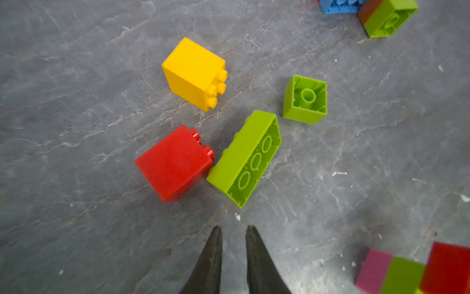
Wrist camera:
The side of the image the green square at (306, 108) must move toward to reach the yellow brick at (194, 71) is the left.
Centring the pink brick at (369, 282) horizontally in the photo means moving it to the left.
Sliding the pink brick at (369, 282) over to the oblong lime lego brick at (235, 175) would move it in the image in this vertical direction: up.
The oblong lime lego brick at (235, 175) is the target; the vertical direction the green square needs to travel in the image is down.
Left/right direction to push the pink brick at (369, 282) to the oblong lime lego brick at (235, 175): left.
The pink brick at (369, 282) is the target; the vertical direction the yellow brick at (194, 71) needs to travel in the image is down.
